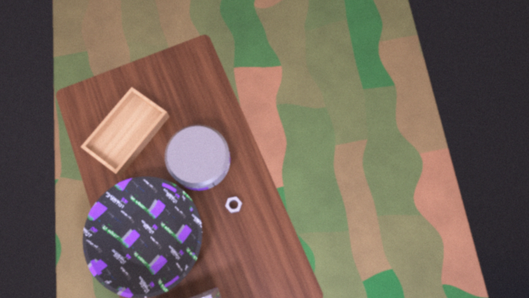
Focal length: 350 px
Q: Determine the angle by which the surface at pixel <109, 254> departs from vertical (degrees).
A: 49
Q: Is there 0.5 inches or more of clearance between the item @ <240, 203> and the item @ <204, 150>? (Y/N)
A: Y.
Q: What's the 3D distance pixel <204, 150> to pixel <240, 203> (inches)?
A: 3.3
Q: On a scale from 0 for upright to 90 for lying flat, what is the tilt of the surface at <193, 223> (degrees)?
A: 46
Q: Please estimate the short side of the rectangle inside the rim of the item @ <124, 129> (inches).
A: 2.2
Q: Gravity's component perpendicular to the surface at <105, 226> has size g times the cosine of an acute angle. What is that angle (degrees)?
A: 41
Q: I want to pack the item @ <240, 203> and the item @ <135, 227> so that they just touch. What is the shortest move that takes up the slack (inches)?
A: 1.7
